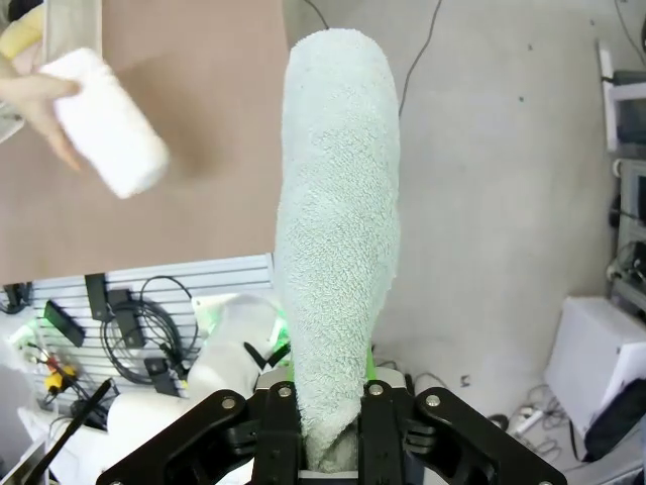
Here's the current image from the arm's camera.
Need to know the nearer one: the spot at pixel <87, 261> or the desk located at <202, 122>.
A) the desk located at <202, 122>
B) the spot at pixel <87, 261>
A) the desk located at <202, 122>
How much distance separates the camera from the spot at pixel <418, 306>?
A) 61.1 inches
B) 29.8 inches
A) 61.1 inches
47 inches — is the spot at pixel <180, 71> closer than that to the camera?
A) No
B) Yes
B) Yes
